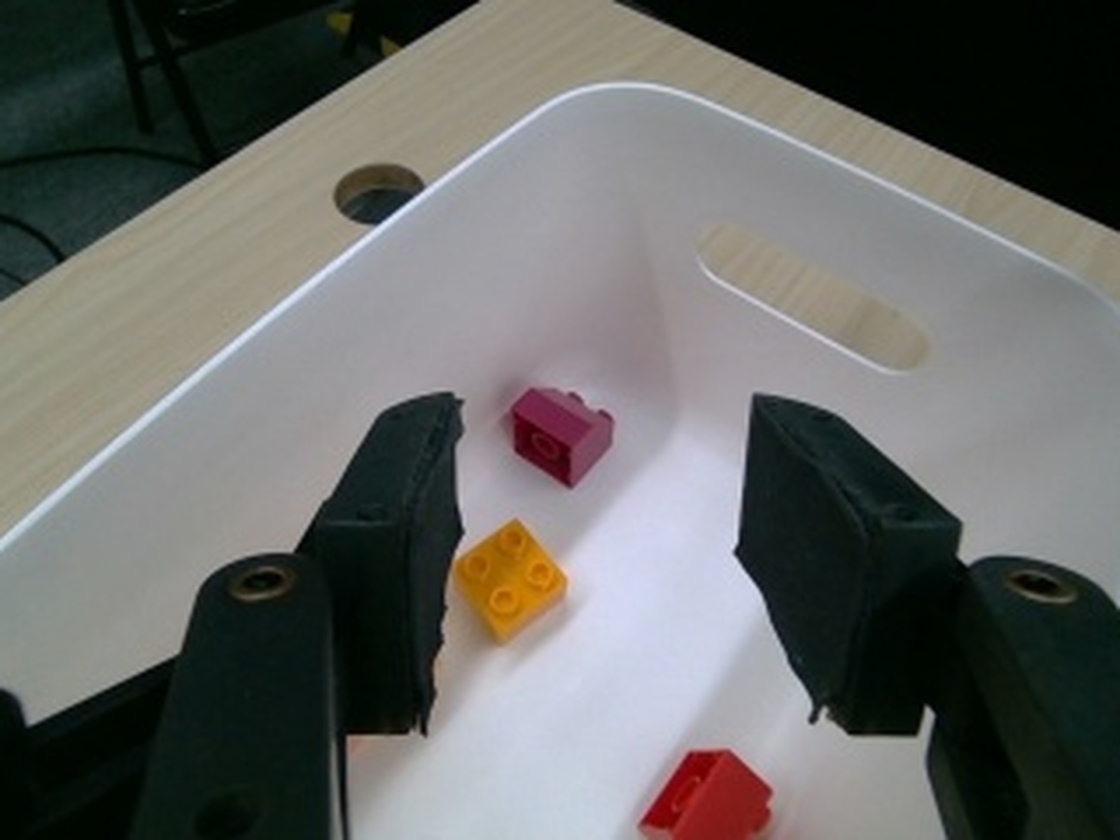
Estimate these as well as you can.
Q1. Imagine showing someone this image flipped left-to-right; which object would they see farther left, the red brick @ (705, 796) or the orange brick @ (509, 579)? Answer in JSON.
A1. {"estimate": "the red brick"}

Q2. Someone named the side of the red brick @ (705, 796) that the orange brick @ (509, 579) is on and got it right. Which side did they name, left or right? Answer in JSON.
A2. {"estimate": "left"}

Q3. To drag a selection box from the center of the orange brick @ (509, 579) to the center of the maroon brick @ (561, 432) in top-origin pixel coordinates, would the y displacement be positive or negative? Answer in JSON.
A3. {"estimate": "negative"}

